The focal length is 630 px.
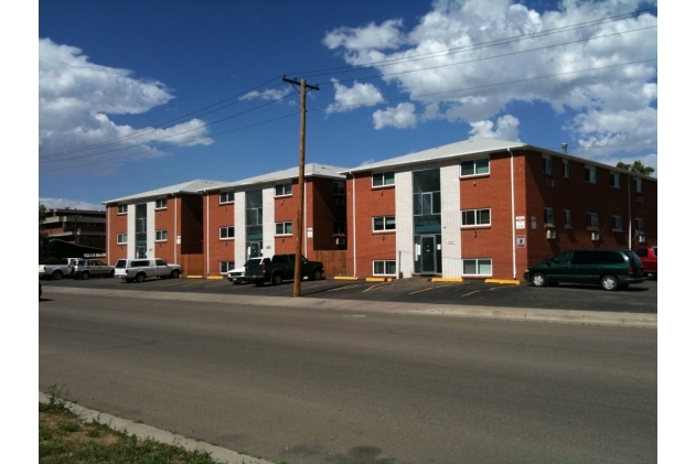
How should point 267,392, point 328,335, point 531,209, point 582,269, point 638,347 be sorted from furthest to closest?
point 531,209
point 582,269
point 328,335
point 638,347
point 267,392

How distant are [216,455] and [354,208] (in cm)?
3166

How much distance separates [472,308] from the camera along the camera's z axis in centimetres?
2067

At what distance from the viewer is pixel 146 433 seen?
654 centimetres

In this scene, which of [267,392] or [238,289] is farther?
[238,289]

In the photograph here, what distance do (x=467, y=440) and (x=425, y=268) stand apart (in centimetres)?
2781

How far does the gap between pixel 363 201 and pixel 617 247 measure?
1518 centimetres

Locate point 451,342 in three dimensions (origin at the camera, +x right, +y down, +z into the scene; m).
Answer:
(2.12, 2.25, 12.88)

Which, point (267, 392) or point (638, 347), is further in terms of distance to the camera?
point (638, 347)

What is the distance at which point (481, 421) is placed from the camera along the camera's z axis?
687 cm

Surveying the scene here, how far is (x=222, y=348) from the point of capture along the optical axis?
1241cm

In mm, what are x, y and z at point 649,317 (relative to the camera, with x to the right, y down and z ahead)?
(7939, 2268, 16625)

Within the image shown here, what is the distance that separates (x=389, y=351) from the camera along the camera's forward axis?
38.6 ft

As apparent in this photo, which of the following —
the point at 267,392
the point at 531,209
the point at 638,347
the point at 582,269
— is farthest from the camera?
the point at 531,209

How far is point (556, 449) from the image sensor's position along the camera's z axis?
591 centimetres

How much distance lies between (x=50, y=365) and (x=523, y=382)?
796 cm

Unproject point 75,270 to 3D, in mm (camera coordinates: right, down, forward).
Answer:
(-23048, 3266, 53344)

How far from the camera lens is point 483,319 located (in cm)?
1844

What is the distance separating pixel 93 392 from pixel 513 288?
20.2 metres

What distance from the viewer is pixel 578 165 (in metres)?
34.3

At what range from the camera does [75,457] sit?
5.52 m

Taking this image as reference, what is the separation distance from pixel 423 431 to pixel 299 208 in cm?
2150

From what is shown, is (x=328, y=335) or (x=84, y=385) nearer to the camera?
(x=84, y=385)
